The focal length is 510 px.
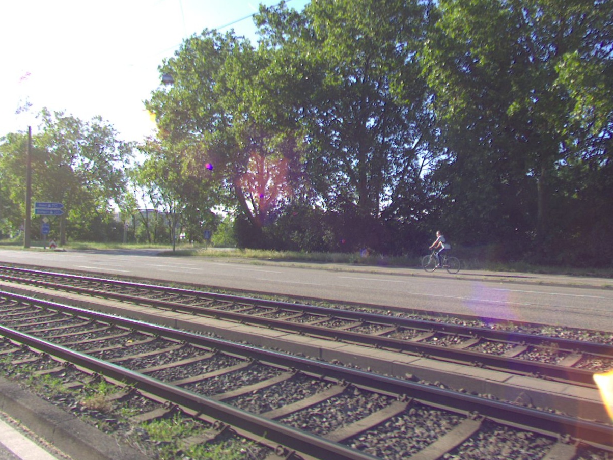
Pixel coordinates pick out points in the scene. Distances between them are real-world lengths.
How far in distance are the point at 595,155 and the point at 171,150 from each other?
1130 inches

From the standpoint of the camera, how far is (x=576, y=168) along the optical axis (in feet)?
66.3

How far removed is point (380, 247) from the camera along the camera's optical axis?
103 feet

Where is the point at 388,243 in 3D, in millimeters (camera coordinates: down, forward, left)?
(788, 31276, -5081)

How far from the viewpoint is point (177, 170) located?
36575 mm

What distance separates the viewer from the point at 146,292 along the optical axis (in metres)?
13.1

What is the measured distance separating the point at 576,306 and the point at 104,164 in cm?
5033

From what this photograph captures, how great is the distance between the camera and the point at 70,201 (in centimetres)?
5046

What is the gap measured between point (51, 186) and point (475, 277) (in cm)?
4273

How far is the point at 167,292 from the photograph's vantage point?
40.9 ft

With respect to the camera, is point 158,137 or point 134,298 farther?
point 158,137

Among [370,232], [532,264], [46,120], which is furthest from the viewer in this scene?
[46,120]

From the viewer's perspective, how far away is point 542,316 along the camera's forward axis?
9.50 metres

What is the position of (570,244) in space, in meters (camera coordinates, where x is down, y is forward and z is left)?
(0.64, 23.08, -12.08)

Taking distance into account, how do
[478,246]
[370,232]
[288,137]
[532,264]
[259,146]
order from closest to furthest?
[532,264] < [478,246] < [288,137] < [370,232] < [259,146]

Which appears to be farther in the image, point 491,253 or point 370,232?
point 370,232

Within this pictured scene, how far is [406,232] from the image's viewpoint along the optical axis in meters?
30.0

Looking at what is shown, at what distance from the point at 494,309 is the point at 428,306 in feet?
4.27

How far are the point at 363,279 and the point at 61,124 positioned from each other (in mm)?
46313

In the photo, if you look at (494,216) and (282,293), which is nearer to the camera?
(282,293)

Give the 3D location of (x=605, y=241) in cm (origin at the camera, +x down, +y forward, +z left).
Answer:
(47, 2158, -1280)

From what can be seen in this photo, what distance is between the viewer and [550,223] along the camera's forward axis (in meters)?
23.4

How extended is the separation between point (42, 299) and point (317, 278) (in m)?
10.2
